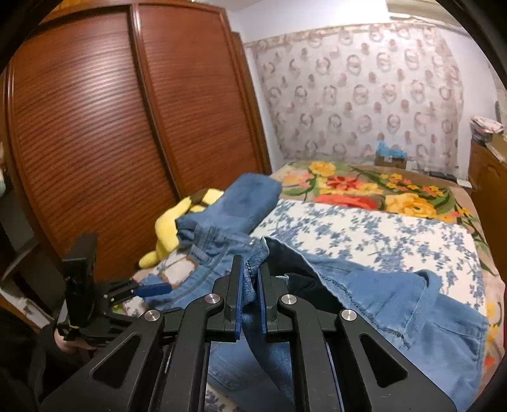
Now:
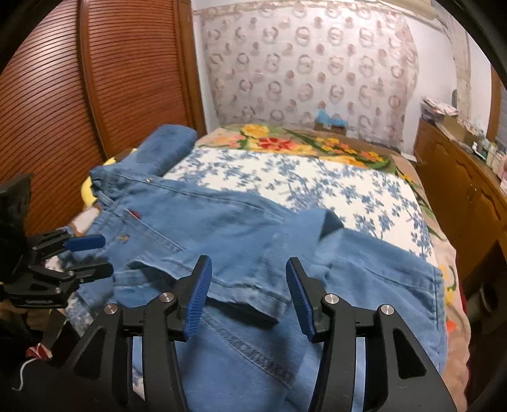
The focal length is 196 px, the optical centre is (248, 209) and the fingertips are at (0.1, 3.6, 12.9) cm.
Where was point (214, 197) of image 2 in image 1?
[318, 264]
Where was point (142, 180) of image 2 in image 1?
[244, 241]
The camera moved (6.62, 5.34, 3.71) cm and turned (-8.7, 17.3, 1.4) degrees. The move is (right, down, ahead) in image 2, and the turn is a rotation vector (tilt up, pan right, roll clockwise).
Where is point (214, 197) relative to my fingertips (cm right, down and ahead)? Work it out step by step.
Match in image 1: (318, 264)
Lens distortion: too large to triangulate
Depth by eye ≈ 26.4 cm
Right of the camera = (x − centre x) × depth ÷ focal length = (214 − 248) × 26.4 ÷ 196 = -4.6 cm
Down from the camera = (y − centre y) × depth ÷ focal length = (197 − 209) × 26.4 ÷ 196 = -1.6 cm
From the fingertips = (right, down, depth) − fingertips = (-4.6, -1.6, 26.4) − (0.1, 3.6, 12.9) = (-4.7, -5.2, 13.5) cm
Would the fingertips close on that exact spot? no
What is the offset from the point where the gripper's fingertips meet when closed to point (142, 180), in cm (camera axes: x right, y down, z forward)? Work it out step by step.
Match in image 1: (244, 241)
Lens distortion: too large to triangulate
Depth by eye ≈ 28.2 cm
Right of the camera ≈ -17.2 cm
Down from the camera ≈ -4.8 cm
From the fingertips = (right, down, depth) − fingertips = (-17.2, -4.8, 28.2) − (0.1, 3.6, 12.9) = (-17.3, -8.4, 15.3) cm
Would the fingertips close on that exact spot? no
